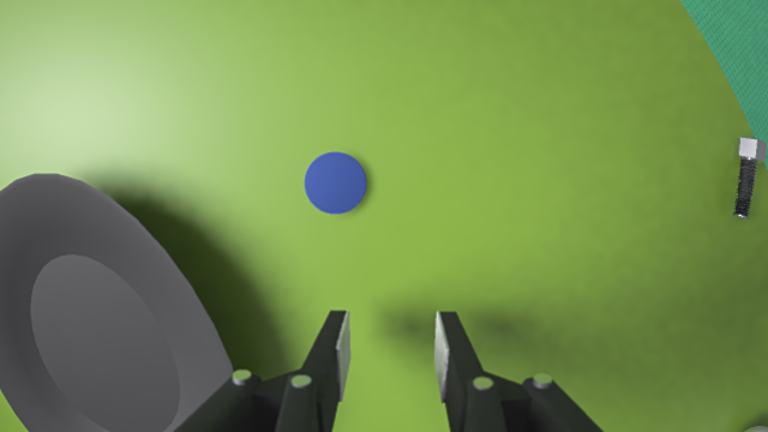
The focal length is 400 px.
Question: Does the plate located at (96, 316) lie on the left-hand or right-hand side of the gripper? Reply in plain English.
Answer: Aligning the TCP with the plate located at (96, 316) requires a shift to the left.

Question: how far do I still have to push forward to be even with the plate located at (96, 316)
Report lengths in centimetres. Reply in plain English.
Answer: Measured along the approach axis, the fingertips are short of the plate located at (96, 316) by 1.3 centimetres.

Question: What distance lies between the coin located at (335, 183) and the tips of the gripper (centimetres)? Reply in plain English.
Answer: The distance separating the coin located at (335, 183) from the fingertips is 6.0 centimetres.

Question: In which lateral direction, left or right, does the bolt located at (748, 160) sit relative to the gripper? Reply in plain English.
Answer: Relative to the gripper, the bolt located at (748, 160) is on the right.

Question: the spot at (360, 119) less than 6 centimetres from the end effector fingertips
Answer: no

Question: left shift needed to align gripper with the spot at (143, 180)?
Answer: yes

